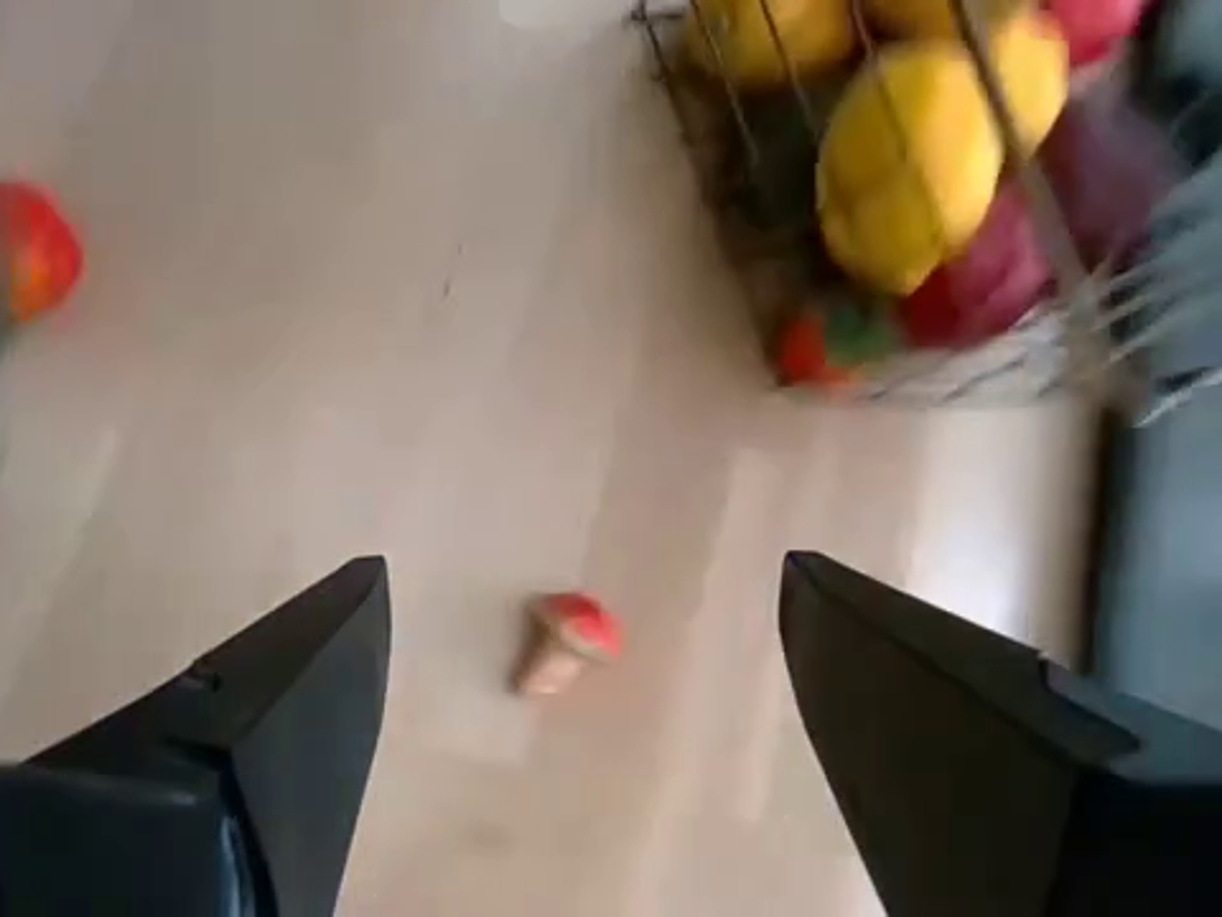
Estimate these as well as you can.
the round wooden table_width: not in the image
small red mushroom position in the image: (556, 640)
